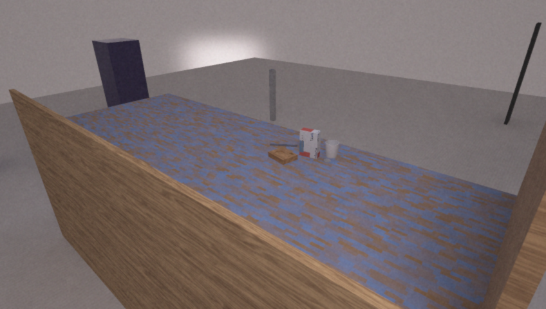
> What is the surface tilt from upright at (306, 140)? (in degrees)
0
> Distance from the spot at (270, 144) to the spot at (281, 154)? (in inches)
4.7
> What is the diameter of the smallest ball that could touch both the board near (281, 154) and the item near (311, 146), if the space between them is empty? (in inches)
1.1
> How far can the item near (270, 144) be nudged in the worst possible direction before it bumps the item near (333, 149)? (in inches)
4.9
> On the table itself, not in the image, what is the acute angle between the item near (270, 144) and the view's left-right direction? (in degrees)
8
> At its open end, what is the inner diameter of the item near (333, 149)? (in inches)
1.8
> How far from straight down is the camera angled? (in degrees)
64
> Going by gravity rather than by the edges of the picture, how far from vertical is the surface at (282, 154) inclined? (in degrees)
84
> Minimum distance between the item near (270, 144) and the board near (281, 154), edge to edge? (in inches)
2.0
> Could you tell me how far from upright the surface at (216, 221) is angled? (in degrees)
0
